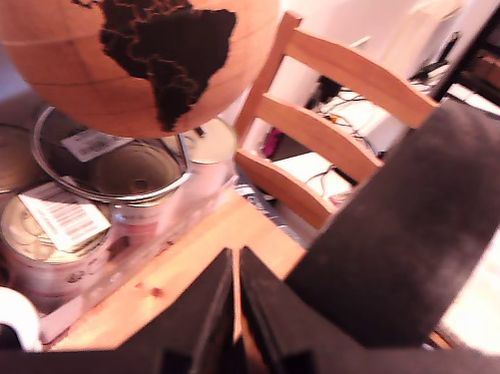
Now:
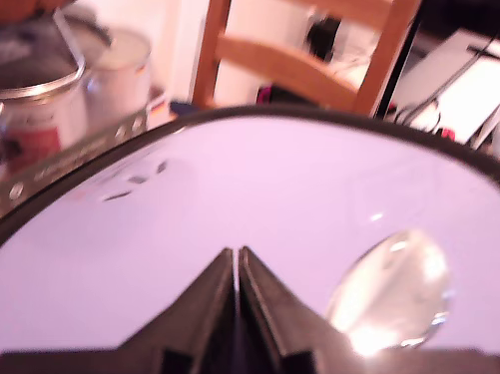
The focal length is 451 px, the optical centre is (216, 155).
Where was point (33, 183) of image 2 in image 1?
[128, 267]
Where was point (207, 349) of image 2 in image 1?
on the gripper
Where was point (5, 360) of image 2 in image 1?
on the gripper
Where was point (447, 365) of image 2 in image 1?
on the gripper
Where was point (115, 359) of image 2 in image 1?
on the gripper
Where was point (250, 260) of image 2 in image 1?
on the gripper
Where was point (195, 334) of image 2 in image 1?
on the gripper
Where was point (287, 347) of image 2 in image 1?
on the gripper
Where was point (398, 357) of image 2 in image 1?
on the gripper
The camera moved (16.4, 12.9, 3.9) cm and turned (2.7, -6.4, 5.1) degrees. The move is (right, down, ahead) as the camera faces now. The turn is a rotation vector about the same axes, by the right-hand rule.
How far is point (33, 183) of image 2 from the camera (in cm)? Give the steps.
In image 1: (128, 267)
Lens distortion: small
With the camera's turn undone = (128, 267) rotated by (-2.7, 6.4, -5.1) degrees = (190, 293)
Parallax in x = 190 - 33 = 157 px
Pixels from centre = 190 - 216 = -26 px
Depth = (focal length * move right - pixels from centre * move ahead) / parallax = (451 * 16.4 - (-26) * 3.9) / 157 = (7396.4 - (-101.4)) / 157 = 7497.8 / 157 = 47.8 cm
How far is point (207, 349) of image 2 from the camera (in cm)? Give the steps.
In image 1: it moves with the camera, so can't triangulate
Depth by eye: about 8.3 cm
